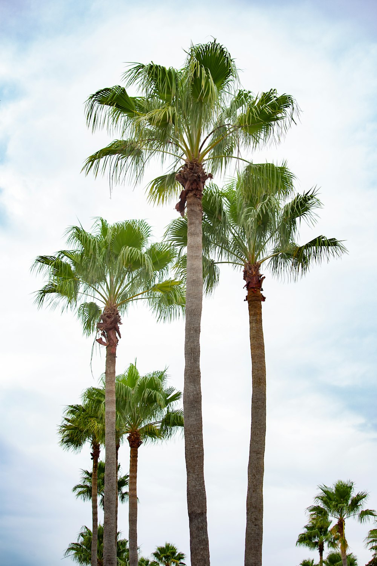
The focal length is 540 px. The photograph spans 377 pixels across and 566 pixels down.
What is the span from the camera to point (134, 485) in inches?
795

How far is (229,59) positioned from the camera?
10.3 meters

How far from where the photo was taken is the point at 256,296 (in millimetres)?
12914

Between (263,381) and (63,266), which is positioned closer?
(263,381)

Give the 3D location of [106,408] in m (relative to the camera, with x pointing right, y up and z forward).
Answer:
(-2.29, -3.47, 14.94)

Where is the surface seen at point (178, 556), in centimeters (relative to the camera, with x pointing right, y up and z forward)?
(-53, -1518, 2991)

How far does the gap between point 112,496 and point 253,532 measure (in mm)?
4660

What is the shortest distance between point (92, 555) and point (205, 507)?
17.5m

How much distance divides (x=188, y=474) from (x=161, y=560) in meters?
24.4

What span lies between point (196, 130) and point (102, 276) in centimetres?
625

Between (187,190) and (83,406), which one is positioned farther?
(83,406)

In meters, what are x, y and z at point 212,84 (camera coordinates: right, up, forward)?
(0.44, 3.57, 9.67)

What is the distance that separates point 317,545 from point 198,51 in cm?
2842

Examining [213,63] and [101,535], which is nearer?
[213,63]

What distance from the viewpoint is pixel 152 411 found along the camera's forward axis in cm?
2041

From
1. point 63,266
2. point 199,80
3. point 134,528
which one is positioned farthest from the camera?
point 134,528

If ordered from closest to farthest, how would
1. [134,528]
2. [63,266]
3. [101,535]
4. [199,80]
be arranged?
1. [199,80]
2. [63,266]
3. [134,528]
4. [101,535]

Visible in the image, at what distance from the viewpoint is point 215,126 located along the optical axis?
10.7 meters

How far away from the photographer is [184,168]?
10.6 meters

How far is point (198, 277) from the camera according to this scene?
32.6 feet

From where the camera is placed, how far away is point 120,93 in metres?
10.8

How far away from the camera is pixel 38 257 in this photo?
633 inches

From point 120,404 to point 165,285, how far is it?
5907 mm
